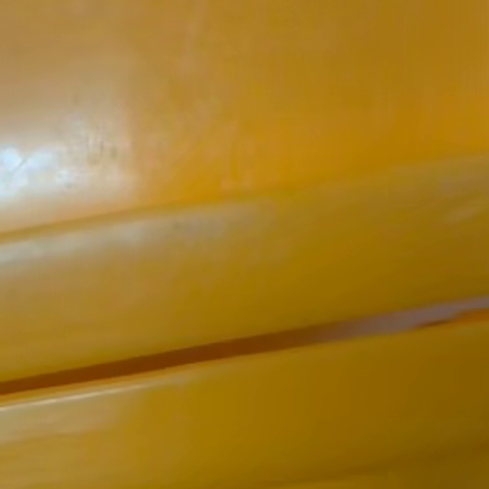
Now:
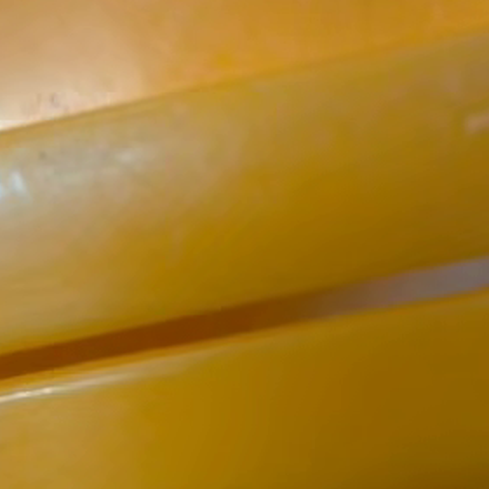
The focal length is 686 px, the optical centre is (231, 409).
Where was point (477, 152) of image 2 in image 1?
[461, 230]
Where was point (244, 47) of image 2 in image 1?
[271, 114]
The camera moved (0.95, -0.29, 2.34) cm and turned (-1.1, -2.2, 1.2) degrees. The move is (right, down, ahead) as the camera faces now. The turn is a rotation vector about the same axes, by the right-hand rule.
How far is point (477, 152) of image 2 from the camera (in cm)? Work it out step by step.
Match in image 1: (461, 230)
Lens distortion: small
Corrected for the turn = (461, 230) rotated by (1.1, 2.2, -1.2) degrees = (488, 208)
Disparity in y = 208 - 152 = 56 px
Pixels from centre = 208 - 409 = -201 px
Depth = (focal length × move down - pixels from centre × move ahead) / disparity = (686 × (-0.29) - (-201) × 2.34) / 56 = (-198.94 - (-470.34)) / 56 = 271.4 / 56 = 4.8 cm
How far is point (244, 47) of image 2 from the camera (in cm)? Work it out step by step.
Match in image 1: (271, 114)
Lens distortion: small
Corrected for the turn = (271, 114) rotated by (1.1, 2.2, -1.2) degrees = (292, 96)
Disparity in y = 96 - 47 = 49 px
Pixels from centre = 96 - 409 = -313 px
Depth = (focal length × move down - pixels from centre × move ahead) / disparity = (686 × (-0.29) - (-313) × 2.34) / 49 = (-198.94 - (-732.42)) / 49 = 533.48 / 49 = 10.9 cm
